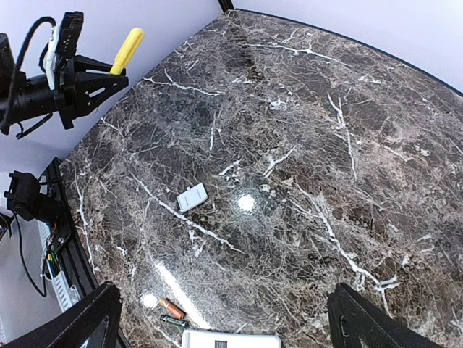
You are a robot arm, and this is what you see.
> Compared with the jaws, is the yellow handle on the left or the right?
Left
> How much reach is still needed along the approach axis to get level with the yellow handle? No need to be exact. Write numbers in words.
Ten inches
> To aim at the yellow handle, must I shift up or down in what my camera sees?
Up
